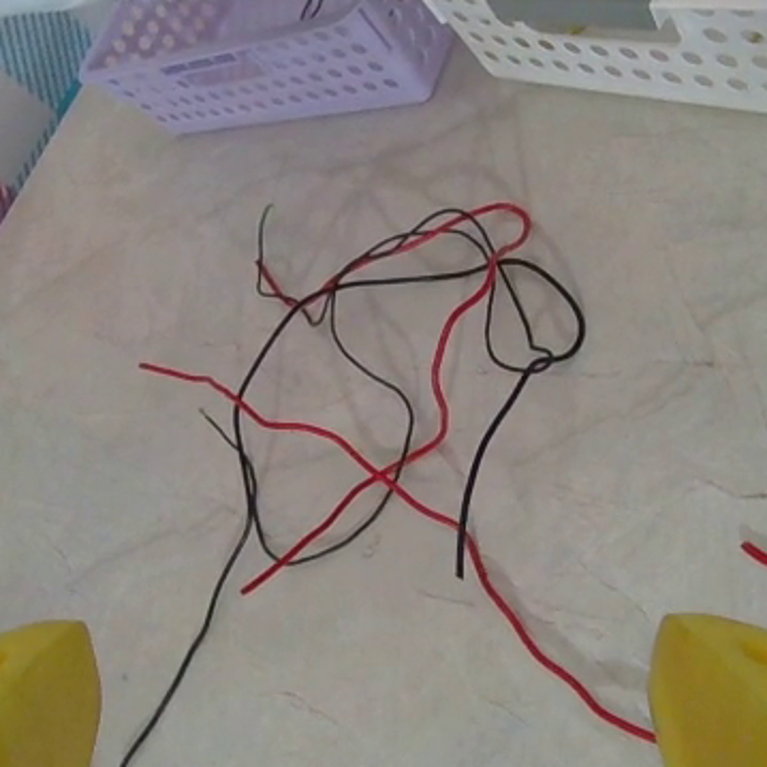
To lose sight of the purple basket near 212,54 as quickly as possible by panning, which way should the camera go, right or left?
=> right
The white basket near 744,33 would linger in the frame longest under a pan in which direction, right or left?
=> right
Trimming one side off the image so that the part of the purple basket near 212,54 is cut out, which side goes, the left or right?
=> left
